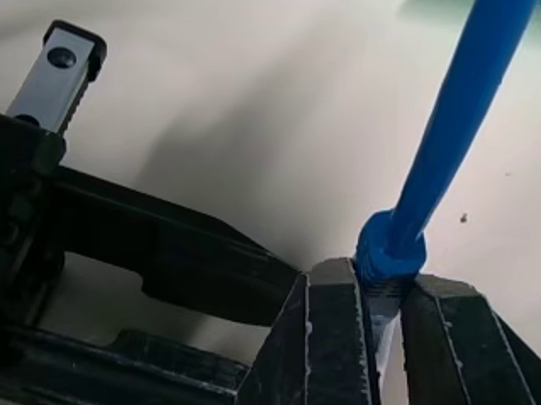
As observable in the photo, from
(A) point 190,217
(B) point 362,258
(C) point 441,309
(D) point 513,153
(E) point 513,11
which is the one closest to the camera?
(E) point 513,11

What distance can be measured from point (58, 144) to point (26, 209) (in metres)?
0.020

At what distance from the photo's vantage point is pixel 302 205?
0.191 metres

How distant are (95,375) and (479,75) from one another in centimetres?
9.7

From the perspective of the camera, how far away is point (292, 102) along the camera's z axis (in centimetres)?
20.9

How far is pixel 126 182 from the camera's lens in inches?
7.66

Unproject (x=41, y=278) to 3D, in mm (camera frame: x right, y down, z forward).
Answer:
(-55, 19, 166)

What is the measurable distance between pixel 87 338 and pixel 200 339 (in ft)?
0.096

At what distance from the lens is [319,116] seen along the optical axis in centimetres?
20.7

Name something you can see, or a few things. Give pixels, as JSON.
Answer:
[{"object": "blue cable", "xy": [484, 72]}]

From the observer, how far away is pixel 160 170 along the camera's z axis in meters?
0.196

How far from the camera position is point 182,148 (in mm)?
200

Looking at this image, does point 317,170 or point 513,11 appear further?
point 317,170

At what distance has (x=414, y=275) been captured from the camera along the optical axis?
0.375 feet

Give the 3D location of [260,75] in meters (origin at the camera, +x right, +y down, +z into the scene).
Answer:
(-0.003, -0.039, 0.213)

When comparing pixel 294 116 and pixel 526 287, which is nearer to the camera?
pixel 526 287

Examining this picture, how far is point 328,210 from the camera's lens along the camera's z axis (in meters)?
0.190

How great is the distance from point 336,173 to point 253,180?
0.024m
